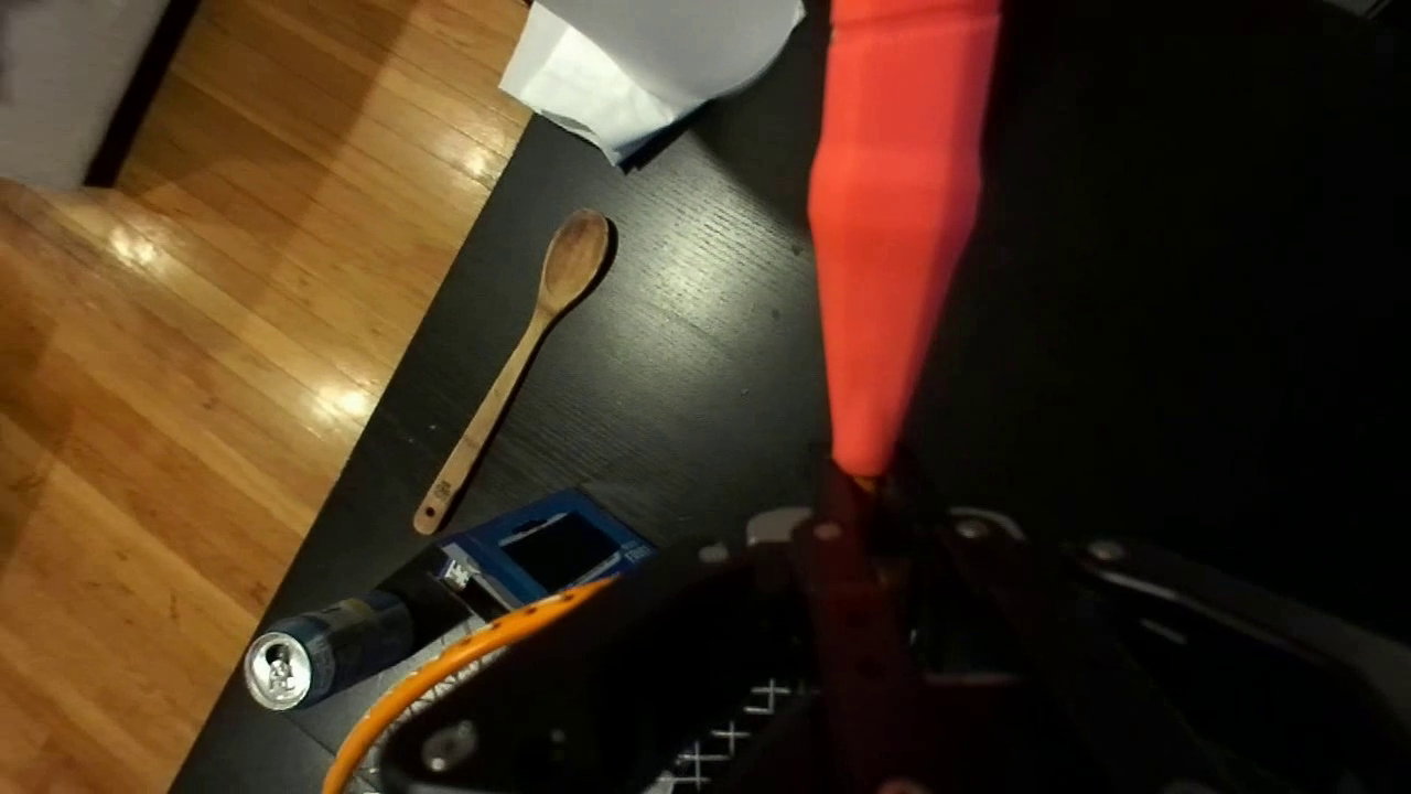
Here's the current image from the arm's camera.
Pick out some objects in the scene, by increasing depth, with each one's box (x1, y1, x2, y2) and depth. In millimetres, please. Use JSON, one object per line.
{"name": "blue box", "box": [439, 490, 654, 610], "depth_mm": 564}
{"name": "white paper", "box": [500, 0, 804, 164], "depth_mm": 601}
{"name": "wooden spoon", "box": [413, 210, 610, 535], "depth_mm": 635}

